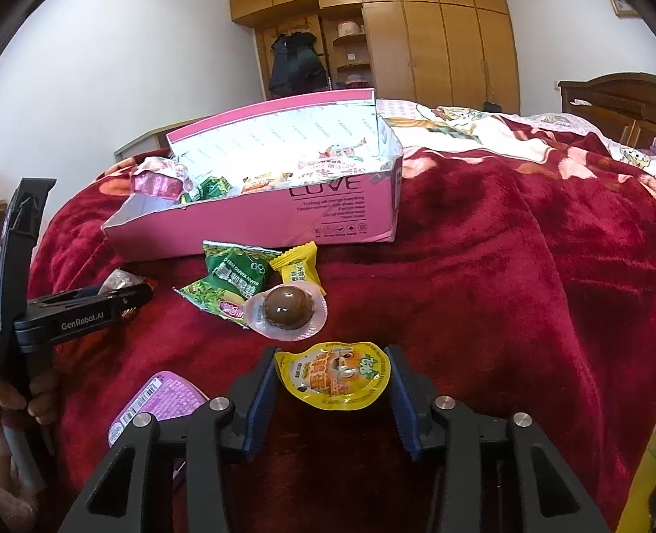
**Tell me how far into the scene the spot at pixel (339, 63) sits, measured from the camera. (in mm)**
about 2573 mm

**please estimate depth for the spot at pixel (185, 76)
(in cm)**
about 161.8 cm

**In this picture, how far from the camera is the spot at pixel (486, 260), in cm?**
about 13.3 cm

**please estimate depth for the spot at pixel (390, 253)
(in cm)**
about 17.8 cm

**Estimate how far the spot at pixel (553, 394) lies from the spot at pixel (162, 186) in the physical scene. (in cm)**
about 32.9 cm

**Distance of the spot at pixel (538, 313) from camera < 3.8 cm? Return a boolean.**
false

